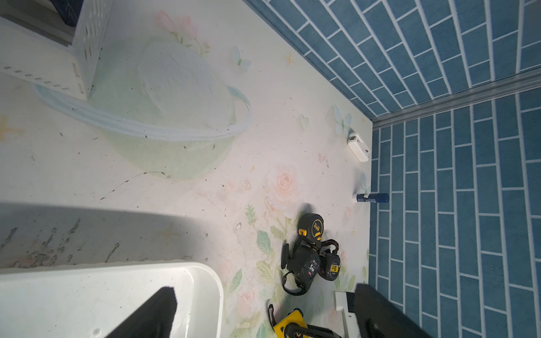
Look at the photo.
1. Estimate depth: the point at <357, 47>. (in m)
~0.485m.
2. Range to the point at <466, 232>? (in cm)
~52.5cm.
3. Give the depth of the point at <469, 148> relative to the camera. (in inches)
~21.5in.
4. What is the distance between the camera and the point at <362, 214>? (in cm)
~67.6cm.
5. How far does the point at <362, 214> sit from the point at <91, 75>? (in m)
~0.751m.
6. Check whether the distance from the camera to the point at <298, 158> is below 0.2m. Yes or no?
No.
